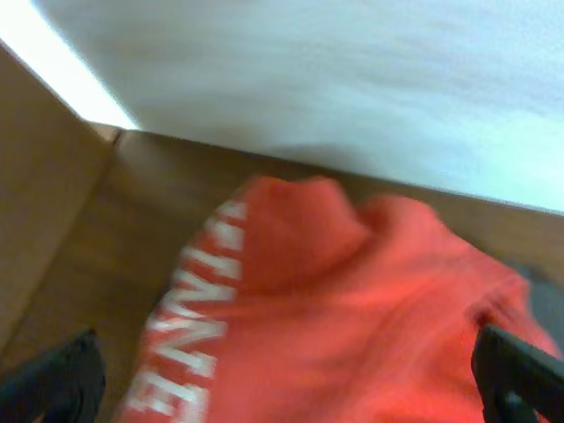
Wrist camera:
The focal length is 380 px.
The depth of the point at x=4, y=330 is 34.6 centimetres.
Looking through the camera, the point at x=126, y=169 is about 40.0 centimetres away.
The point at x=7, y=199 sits 32.1 centimetres from the camera.
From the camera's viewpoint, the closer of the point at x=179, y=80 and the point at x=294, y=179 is the point at x=179, y=80.
